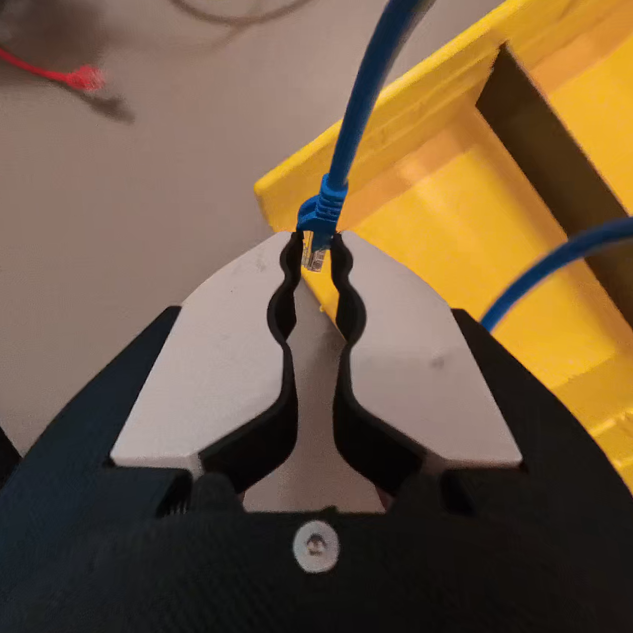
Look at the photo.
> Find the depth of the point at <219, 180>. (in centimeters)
Around 28.9 cm.
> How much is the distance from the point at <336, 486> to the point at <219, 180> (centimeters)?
Best guess: 24.1 cm.
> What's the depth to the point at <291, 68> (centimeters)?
Around 26.7 cm.
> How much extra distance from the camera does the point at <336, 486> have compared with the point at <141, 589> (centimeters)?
It's 26.5 cm farther away.
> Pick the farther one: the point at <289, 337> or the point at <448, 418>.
Looks like the point at <289, 337>.
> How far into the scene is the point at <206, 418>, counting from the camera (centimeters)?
Somewhere near 7.2 cm.
